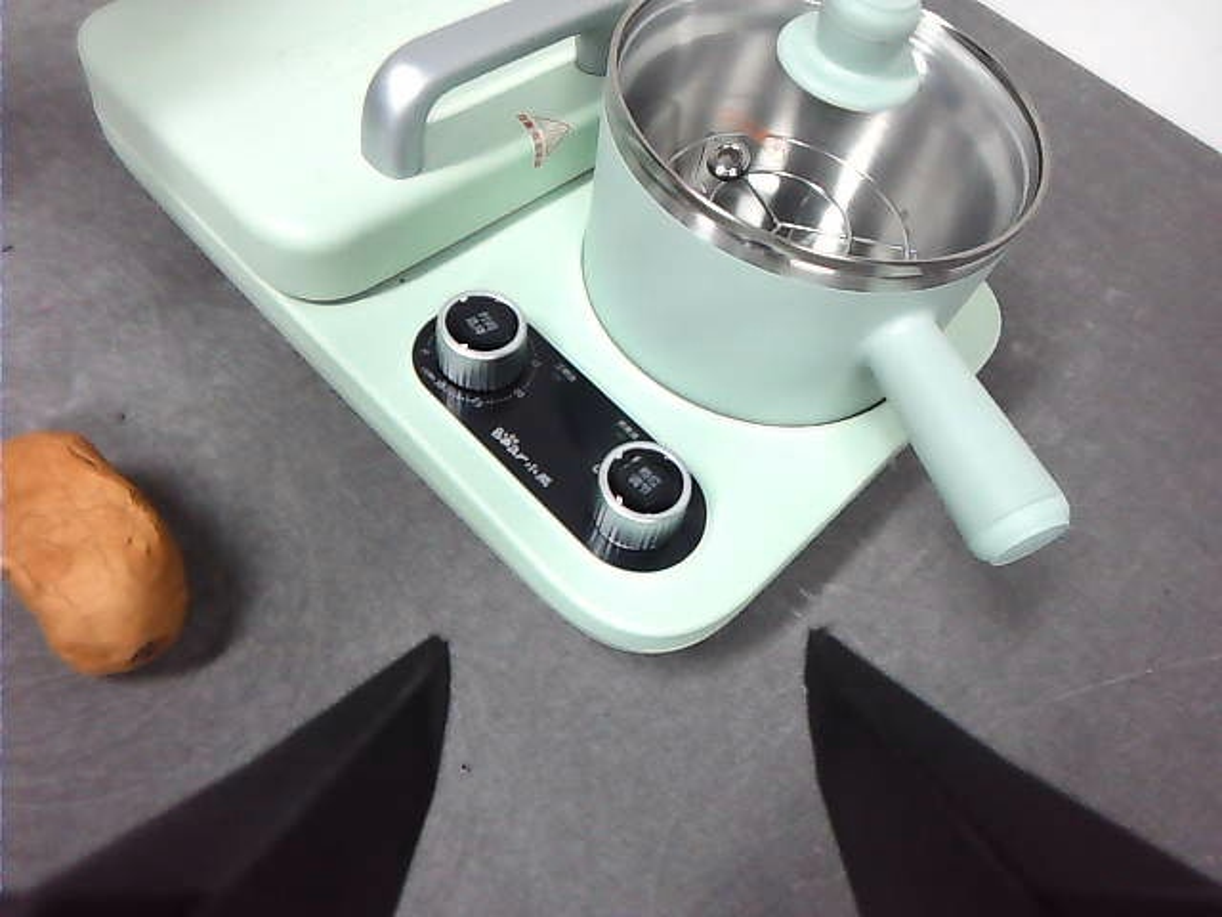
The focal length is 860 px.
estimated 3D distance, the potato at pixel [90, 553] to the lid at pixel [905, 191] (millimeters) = 332
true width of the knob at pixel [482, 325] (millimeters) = 32
